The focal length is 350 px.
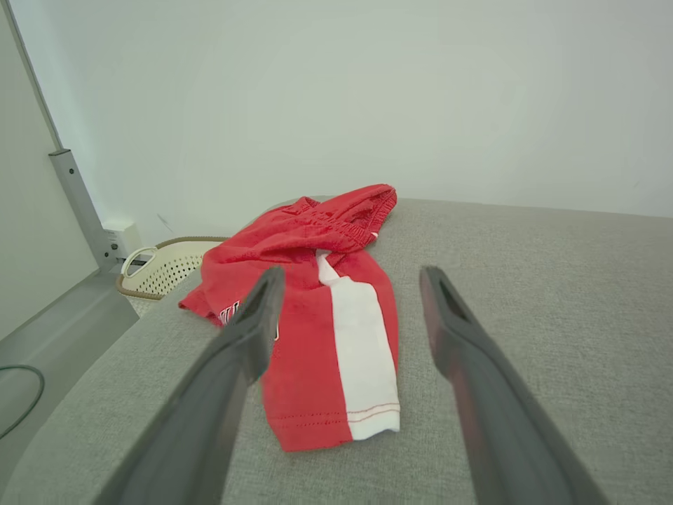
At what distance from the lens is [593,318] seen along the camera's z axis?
241mm

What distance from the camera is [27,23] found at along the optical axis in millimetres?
648

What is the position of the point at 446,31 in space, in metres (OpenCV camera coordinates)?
(0.173, -0.348, 0.516)

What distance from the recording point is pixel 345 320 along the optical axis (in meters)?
0.235

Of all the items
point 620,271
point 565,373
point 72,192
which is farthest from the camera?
point 72,192

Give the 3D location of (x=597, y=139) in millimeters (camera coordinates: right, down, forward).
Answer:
(426, -185, 528)

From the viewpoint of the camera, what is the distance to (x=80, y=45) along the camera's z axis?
674 mm

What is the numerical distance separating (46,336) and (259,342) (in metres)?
0.908

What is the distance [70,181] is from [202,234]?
0.296m

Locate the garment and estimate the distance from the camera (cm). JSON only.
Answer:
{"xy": [320, 308], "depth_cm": 23.4}

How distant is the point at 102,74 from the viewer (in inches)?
27.21

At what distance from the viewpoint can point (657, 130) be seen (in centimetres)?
49.9

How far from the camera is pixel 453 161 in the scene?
60.0 cm

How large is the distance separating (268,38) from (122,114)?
0.375 m

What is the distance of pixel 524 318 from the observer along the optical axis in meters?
0.246

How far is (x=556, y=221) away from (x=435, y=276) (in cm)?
37.5

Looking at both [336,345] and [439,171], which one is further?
[439,171]

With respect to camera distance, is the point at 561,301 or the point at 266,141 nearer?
the point at 561,301
